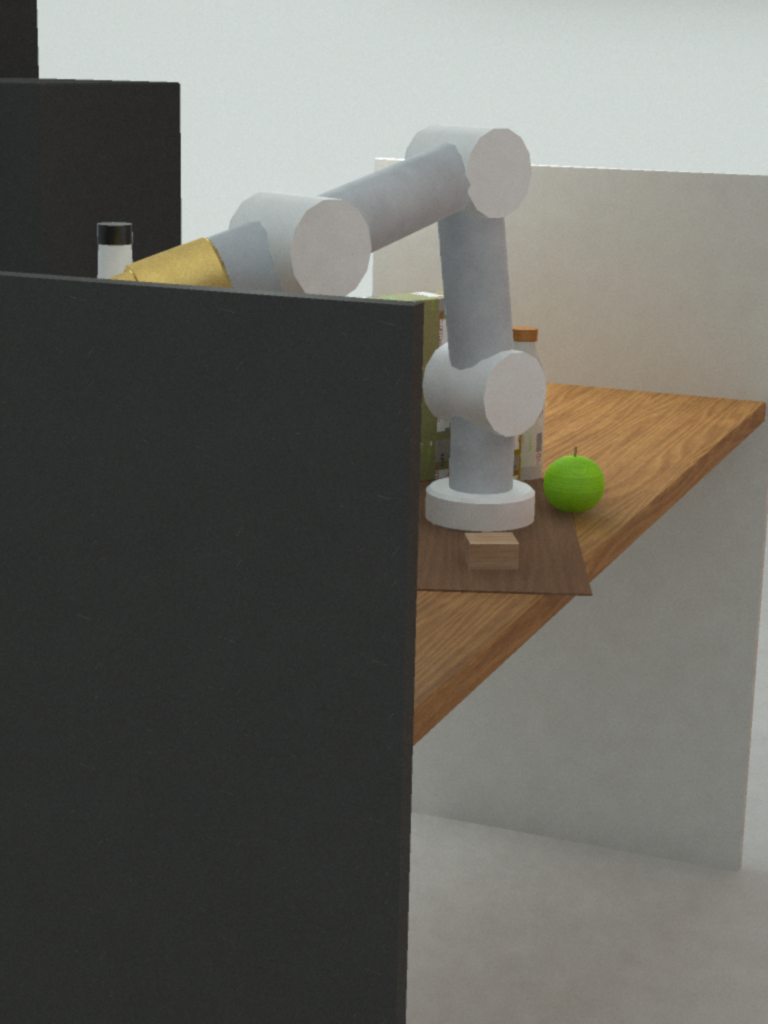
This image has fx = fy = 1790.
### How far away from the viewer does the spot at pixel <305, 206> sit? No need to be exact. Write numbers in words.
One hundred forty-two centimetres.

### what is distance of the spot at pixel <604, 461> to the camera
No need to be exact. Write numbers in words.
Two hundred seven centimetres.

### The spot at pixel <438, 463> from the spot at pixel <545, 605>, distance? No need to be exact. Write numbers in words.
Forty-three centimetres.

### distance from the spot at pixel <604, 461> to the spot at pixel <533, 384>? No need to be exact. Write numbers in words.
Thirty-six centimetres.

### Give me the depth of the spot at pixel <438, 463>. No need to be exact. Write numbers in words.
One hundred ninety-five centimetres.

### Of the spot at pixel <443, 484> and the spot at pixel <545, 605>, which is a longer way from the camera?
The spot at pixel <443, 484>.

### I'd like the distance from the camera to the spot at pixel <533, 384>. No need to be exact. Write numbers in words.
One hundred seventy-three centimetres.

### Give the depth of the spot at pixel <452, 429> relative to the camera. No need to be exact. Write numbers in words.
One hundred seventy-five centimetres.

